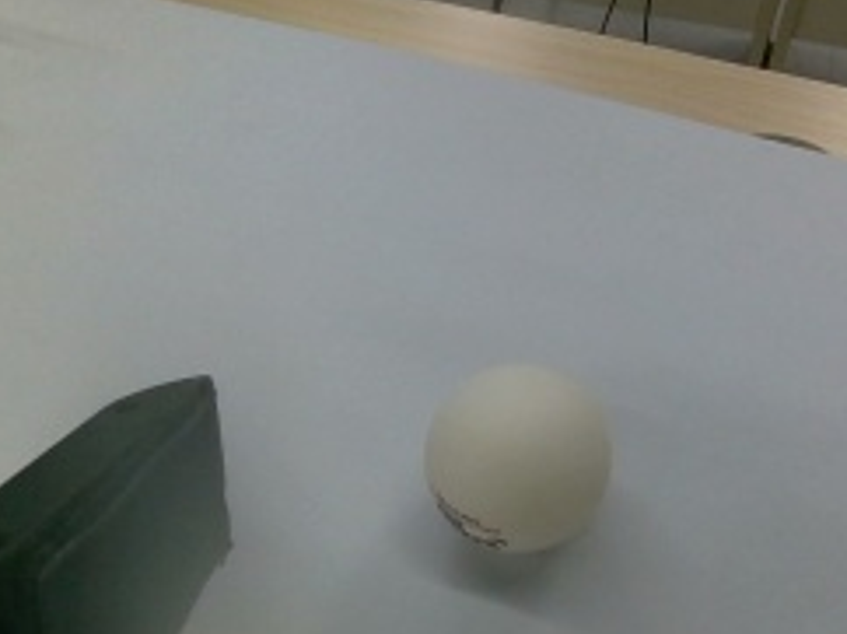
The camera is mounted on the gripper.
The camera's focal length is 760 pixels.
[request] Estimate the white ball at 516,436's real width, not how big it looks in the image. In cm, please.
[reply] 4
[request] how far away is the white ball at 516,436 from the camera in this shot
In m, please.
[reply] 0.15
